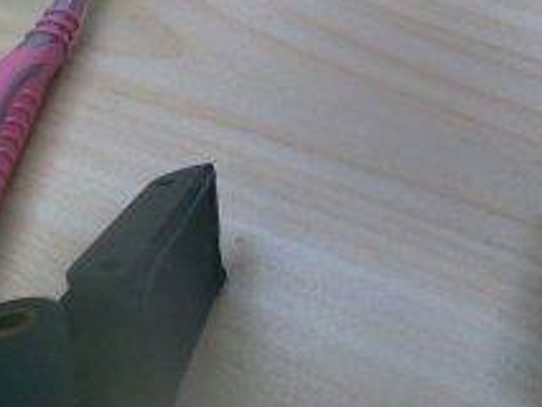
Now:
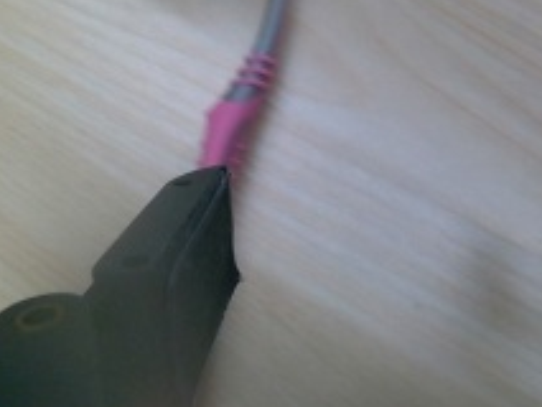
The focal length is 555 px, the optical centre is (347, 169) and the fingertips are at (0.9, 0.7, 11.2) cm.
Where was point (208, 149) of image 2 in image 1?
out of view
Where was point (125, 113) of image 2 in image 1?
out of view
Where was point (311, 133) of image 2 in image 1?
[121, 85]
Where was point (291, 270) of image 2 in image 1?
[87, 219]
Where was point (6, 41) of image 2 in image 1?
out of view
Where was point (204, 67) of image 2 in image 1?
[11, 39]
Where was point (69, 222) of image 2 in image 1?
out of view
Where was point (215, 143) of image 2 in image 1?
out of view
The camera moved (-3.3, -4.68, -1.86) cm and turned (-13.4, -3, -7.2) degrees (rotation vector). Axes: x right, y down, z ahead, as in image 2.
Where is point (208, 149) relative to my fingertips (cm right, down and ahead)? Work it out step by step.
Match in image 1: out of view, so can't triangulate
Depth ≈ 13.0 cm
Right of the camera = (x − centre x) × depth ÷ focal length = (208 − 347) × 13.0 ÷ 555 = -3.3 cm
Down from the camera = (y − centre y) × depth ÷ focal length = (149 − 169) × 13.0 ÷ 555 = -0.5 cm
From the fingertips = (right, down, depth) − fingertips = (-3.3, -0.5, 13.0) − (0.9, 0.7, 11.2) = (-4.2, -1.2, 1.8) cm
If I closed now, would that point be between the fingertips? no
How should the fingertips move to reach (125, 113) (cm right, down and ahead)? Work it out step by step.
Match in image 1: out of view, so can't triangulate
Depth ≈ 14.6 cm
Right of the camera = (x − centre x) × depth ÷ focal length = (125 − 347) × 14.6 ÷ 555 = -5.8 cm
Down from the camera = (y − centre y) × depth ÷ focal length = (113 − 169) × 14.6 ÷ 555 = -1.5 cm
From the fingertips = (right, down, depth) − fingertips = (-5.8, -1.5, 14.6) − (0.9, 0.7, 11.2) = (-6.7, -2.2, 3.4) cm
If I closed now, would that point be between the fingertips? no
